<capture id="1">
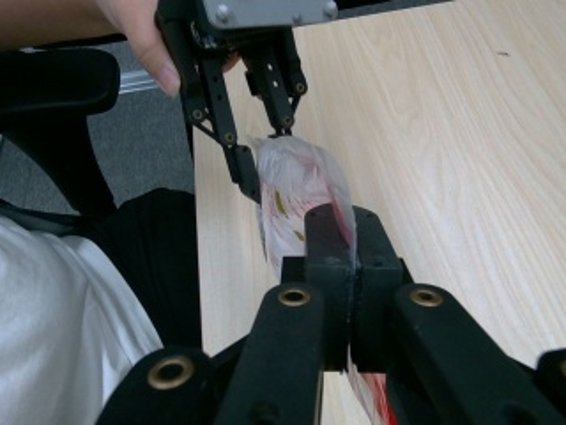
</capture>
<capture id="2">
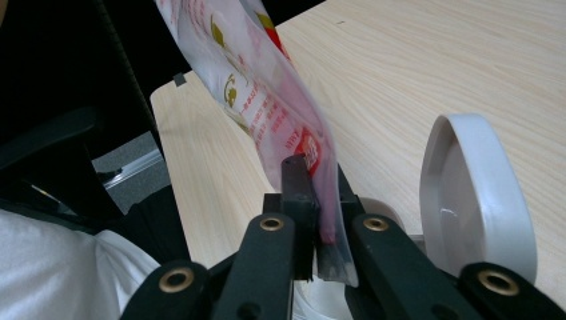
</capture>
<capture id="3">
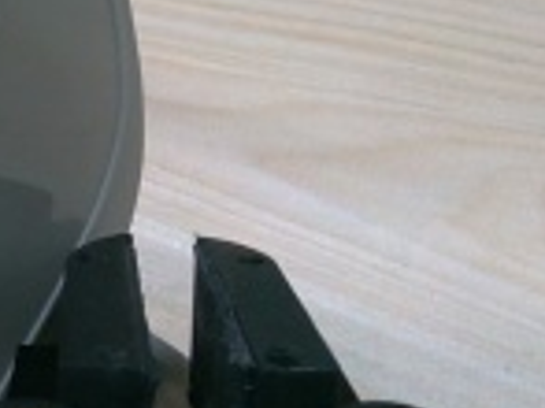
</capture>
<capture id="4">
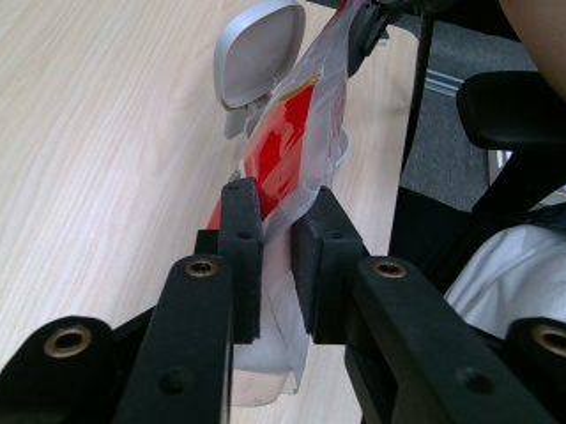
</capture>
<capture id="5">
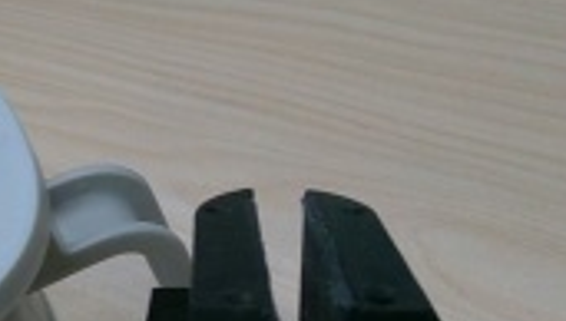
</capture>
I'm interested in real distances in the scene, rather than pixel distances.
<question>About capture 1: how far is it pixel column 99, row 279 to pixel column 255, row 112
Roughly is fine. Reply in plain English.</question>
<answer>My estimate is 24 cm.</answer>
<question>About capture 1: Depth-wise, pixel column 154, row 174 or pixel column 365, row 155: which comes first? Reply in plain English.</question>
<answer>Pixel column 365, row 155 is closer to the camera.</answer>
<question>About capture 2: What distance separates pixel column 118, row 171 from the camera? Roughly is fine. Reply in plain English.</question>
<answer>Around 139 cm.</answer>
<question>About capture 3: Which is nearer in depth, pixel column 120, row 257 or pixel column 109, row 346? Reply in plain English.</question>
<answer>Pixel column 109, row 346 is the nearer one.</answer>
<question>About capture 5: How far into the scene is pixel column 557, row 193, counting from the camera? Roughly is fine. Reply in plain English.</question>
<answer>It's about 26 cm away.</answer>
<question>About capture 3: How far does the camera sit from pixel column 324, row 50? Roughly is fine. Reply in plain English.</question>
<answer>Estimated at 27 cm.</answer>
